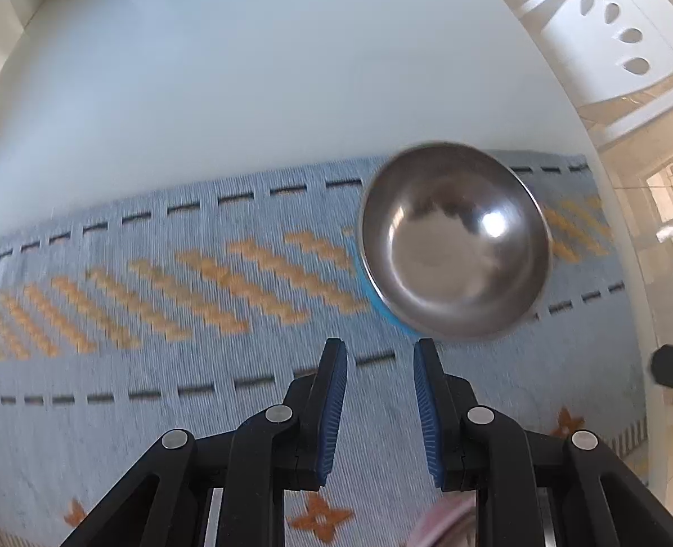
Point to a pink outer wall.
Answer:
(431, 519)

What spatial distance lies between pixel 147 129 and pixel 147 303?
0.144m

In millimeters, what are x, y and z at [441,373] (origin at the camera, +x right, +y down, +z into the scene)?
(30, 29, 95)

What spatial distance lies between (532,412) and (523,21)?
73.1 centimetres

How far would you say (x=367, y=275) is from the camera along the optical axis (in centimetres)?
16.4

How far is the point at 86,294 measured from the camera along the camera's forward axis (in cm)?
20.6

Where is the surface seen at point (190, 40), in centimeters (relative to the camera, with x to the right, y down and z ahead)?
(-15.6, -22.9, 26.9)

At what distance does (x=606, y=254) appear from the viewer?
0.252 metres

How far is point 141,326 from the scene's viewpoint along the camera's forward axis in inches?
8.12

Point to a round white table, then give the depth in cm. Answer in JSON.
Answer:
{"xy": [211, 81], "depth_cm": 25.7}

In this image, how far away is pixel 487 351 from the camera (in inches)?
8.78

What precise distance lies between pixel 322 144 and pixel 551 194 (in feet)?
0.670

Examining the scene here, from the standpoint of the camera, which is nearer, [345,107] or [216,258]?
[216,258]

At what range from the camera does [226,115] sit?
0.249 m

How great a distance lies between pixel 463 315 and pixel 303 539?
183 mm

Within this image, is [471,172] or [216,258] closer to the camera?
[471,172]

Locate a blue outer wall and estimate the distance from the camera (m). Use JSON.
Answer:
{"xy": [383, 309], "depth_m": 0.167}

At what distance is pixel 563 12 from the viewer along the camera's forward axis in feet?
1.371

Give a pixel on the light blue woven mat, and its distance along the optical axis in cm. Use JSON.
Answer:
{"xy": [155, 364], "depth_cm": 20.2}

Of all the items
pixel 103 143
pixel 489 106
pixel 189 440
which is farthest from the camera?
pixel 489 106

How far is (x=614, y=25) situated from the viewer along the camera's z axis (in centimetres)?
33.5
